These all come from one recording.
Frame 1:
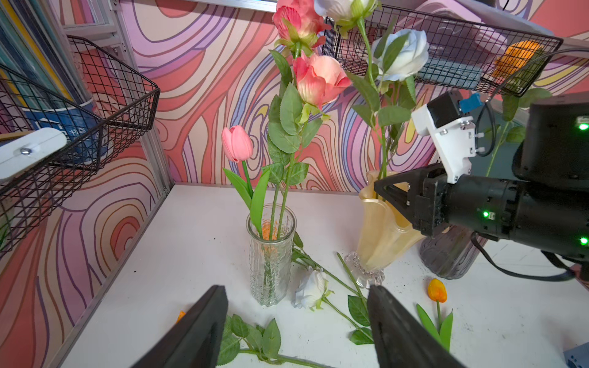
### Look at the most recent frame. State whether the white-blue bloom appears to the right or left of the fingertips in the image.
right

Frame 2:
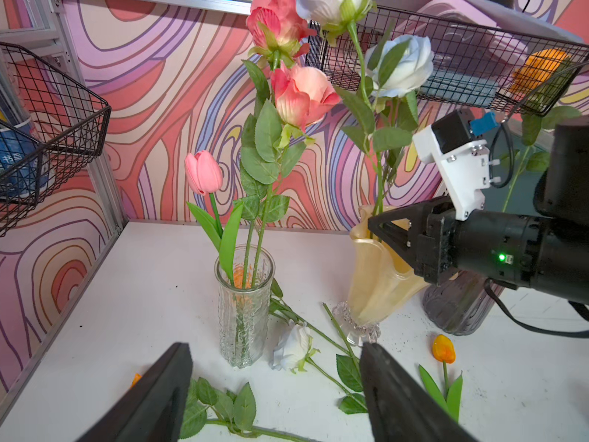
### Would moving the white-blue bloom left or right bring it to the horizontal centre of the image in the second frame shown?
left

